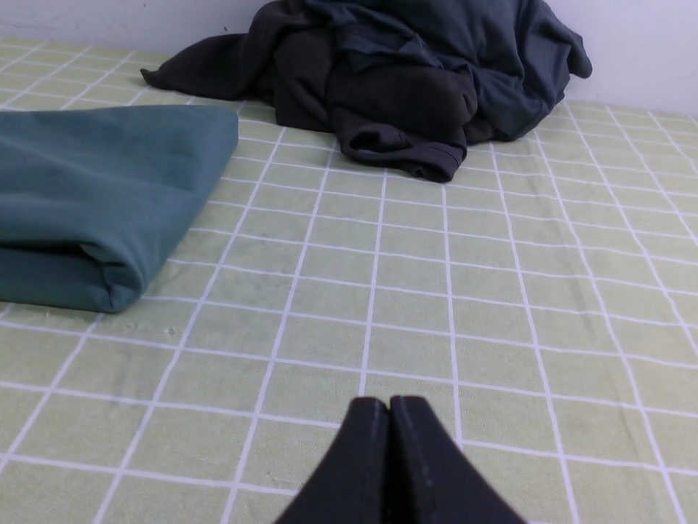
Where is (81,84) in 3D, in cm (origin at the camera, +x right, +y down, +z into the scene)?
(-26.3, -17.5, 66.5)

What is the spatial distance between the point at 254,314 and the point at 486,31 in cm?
35.0

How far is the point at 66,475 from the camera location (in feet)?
0.934

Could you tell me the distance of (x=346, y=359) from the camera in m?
0.359

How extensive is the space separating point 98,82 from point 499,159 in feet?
1.322

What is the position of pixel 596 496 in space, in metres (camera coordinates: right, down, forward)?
(0.112, 0.106, 0.294)

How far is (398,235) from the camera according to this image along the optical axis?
47.1cm

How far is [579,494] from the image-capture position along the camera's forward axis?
0.295 m

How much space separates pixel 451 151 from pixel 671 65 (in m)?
0.325

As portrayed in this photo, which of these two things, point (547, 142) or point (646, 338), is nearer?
point (646, 338)

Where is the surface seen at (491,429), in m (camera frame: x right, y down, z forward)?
(0.070, 0.083, 0.324)

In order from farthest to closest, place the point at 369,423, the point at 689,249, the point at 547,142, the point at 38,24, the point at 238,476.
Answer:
the point at 38,24 → the point at 547,142 → the point at 689,249 → the point at 238,476 → the point at 369,423

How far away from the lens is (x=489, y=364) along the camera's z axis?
0.364 metres

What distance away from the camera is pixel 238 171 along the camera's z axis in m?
0.535

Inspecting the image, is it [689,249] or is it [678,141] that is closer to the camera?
[689,249]

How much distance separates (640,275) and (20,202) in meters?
0.391

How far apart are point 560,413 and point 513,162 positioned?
31.1cm

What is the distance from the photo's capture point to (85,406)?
0.317 metres

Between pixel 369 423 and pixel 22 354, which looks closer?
pixel 369 423

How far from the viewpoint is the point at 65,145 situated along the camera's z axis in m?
0.463

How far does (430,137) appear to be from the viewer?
1.855 feet

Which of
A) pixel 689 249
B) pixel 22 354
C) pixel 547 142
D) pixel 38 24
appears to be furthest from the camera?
pixel 38 24

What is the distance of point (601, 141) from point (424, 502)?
25.19 inches
